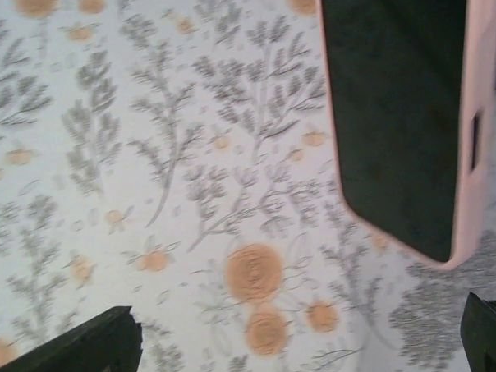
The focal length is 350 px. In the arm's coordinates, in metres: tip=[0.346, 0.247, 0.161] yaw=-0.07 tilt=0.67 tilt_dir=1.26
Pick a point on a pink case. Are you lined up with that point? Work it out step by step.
Pink case: pixel (489, 48)
Where the gripper would land, going straight down: (271, 293)
Gap right in the image ≈ 0.047 m
Gap up in the image ≈ 0.073 m
Image right, in the arm's axes = (cos(yaw), sin(yaw)) = (cos(-0.07), sin(-0.07)) = (0.998, -0.070)
Image up, in the arm's axes = (-sin(yaw), cos(yaw)) = (0.070, 0.998)
Move = gap right × image right + gap up × image up = 0.047 × (0.998, -0.070) + 0.073 × (0.070, 0.998) = (0.052, 0.070) m
New position = tip + move = (0.346, 0.247) + (0.052, 0.070) = (0.398, 0.317) m
Distance to move = √(0.052² + 0.070²) = 0.087 m
Lined up (within 0.02 m)? 0.087 ≥ 0.02, so no
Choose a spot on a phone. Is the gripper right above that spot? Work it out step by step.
Phone: pixel (411, 48)
Where the gripper would land, going straight down: (271, 293)
Gap right in the image ≈ 0.032 m
Gap up in the image ≈ 0.082 m
Image right, in the arm's axes = (cos(yaw), sin(yaw)) = (cos(-0.07), sin(-0.07)) = (0.998, -0.070)
Image up, in the arm's axes = (-sin(yaw), cos(yaw)) = (0.070, 0.998)
Move = gap right × image right + gap up × image up = 0.032 × (0.998, -0.070) + 0.082 × (0.070, 0.998) = (0.038, 0.080) m
New position = tip + move = (0.346, 0.247) + (0.038, 0.080) = (0.384, 0.327) m
Distance to move = √(0.038² + 0.080²) = 0.089 m
Lined up (within 0.02 m)? 0.089 ≥ 0.02, so no
